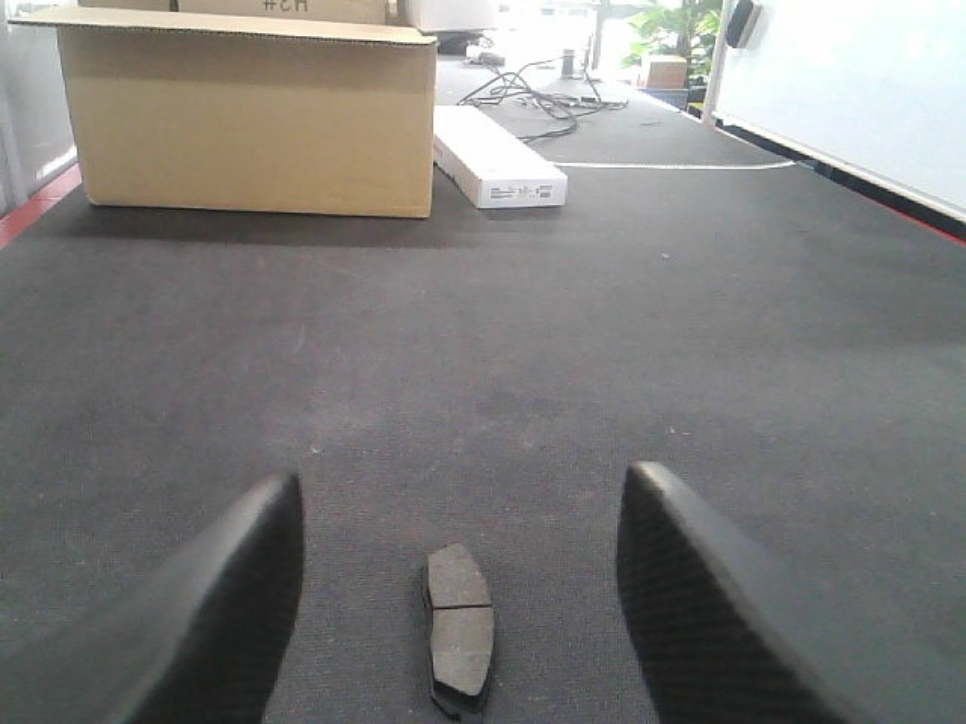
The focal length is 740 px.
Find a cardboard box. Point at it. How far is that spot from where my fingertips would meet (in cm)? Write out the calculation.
Where the fingertips would meet: at (469, 515), depth ~ 12.0 cm
Cardboard box: at (203, 112), depth ~ 94.4 cm
Forward = object depth - fingertip depth = 94.4 - 12.0 = 82.4 cm
Right of the fingertips ~ -33.4 cm
Down from the fingertips ~ -30.4 cm
Total distance = sqrt(forward**2 + right**2 + down**2) = sqrt(82.4**2 + (-33.4)**2 + (-30.4)**2) = 94.0 cm
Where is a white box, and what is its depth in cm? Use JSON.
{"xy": [501, 174], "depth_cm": 110.6}
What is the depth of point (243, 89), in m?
0.936
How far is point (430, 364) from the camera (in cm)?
66.5
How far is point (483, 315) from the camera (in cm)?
76.2
